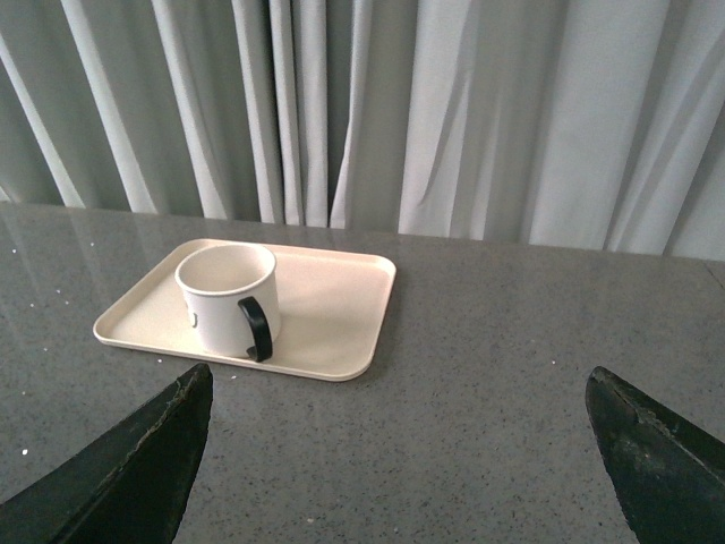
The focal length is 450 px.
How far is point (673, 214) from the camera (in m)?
0.571
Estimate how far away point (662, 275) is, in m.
0.583
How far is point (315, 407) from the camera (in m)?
0.399
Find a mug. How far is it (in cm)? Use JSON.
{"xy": [235, 316], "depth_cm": 41.7}
